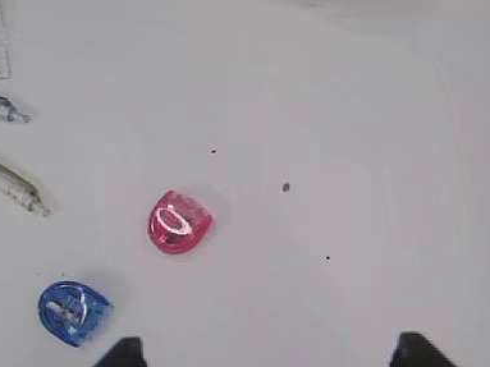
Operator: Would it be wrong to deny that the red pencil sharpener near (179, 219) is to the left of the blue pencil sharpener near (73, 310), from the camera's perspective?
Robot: no
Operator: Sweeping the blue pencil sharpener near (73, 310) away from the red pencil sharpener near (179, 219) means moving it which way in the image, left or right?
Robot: left
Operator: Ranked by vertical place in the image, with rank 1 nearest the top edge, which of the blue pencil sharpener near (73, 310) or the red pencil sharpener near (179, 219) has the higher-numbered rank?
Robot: the blue pencil sharpener
